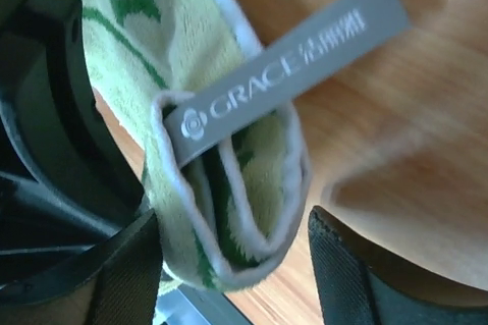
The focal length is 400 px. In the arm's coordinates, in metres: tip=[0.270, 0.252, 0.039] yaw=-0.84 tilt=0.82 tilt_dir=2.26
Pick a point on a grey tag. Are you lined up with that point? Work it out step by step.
Grey tag: at (336, 36)
Going straight down, the gripper lands at: (286, 180)
Error right in the picture ≈ 0.019 m
Error up in the picture ≈ 0.078 m
Picture right, in the arm's axes = (cos(yaw), sin(yaw)) = (cos(-0.84), sin(-0.84)) = (0.667, -0.745)
Picture up, in the arm's axes = (-sin(yaw), cos(yaw)) = (0.745, 0.667)
Move = error right * picture right + error up * picture up = 0.019 * (0.667, -0.745) + 0.078 * (0.745, 0.667) = (0.071, 0.038) m
New position = tip + move = (0.270, 0.252) + (0.071, 0.038) = (0.341, 0.290) m
Distance to move = sqrt(0.071^2 + 0.038^2) = 0.081 m
Lined up (within 0.02 m)? 0.081 >= 0.02, so no
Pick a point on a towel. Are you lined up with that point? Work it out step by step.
Towel: at (166, 29)
Going straight down, the gripper lands at: (286, 180)
Error right in the picture ≈ -0.050 m
Error up in the picture ≈ 0.053 m
Picture right, in the arm's axes = (cos(yaw), sin(yaw)) = (cos(-0.84), sin(-0.84)) = (0.667, -0.745)
Picture up, in the arm's axes = (-sin(yaw), cos(yaw)) = (0.745, 0.667)
Move = error right * picture right + error up * picture up = -0.050 * (0.667, -0.745) + 0.053 * (0.745, 0.667) = (0.006, 0.073) m
New position = tip + move = (0.270, 0.252) + (0.006, 0.073) = (0.276, 0.325) m
Distance to move = sqrt(0.006^2 + 0.073^2) = 0.073 m
Lined up (within 0.02 m)? 0.073 >= 0.02, so no
